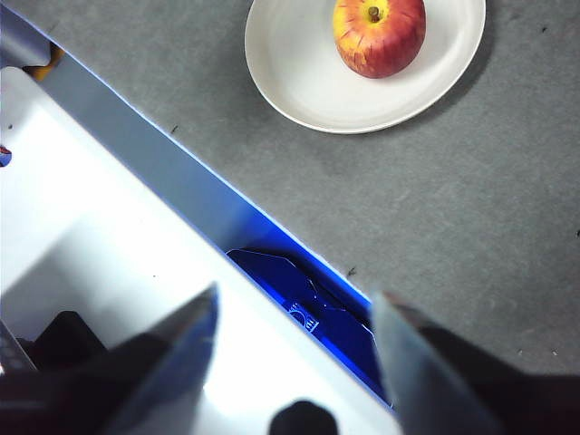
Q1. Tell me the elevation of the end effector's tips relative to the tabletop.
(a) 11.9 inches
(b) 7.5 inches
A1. (b)

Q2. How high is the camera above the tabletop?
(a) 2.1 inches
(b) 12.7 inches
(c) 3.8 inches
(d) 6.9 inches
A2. (b)

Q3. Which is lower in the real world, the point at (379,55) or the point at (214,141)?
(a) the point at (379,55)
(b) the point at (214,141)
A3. (b)

